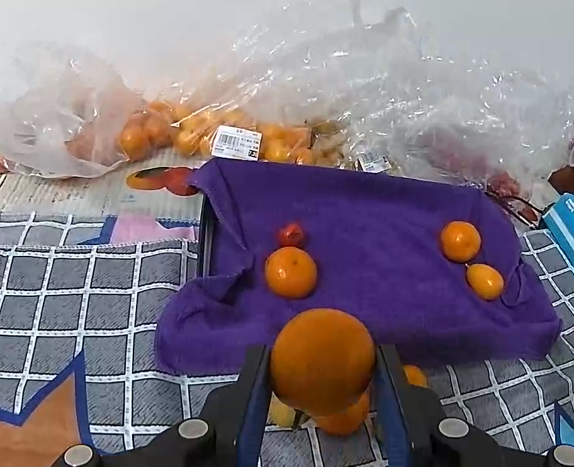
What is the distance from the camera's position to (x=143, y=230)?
1.119ft

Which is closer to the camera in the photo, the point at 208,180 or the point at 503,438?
the point at 503,438

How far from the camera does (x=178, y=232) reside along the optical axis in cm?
34.5

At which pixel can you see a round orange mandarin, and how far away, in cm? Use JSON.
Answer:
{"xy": [322, 362], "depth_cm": 10.2}

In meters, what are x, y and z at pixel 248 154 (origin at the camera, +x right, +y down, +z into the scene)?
(-0.043, -0.087, 0.420)

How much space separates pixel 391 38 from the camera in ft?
1.408

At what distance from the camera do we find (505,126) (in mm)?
375

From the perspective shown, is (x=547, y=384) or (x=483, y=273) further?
(x=483, y=273)

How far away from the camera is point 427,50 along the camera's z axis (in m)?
0.450

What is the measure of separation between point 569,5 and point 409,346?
591 mm

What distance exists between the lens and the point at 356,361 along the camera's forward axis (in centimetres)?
10.3

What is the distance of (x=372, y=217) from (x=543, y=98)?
0.769 ft

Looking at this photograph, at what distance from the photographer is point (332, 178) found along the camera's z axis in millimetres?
401

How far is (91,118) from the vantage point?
31.1cm

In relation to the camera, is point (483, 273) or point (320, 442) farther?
point (483, 273)

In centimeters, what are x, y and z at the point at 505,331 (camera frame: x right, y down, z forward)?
(18.2, 8.1, 28.1)

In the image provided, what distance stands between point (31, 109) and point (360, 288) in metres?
0.324

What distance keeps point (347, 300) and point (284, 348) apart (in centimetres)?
22.2
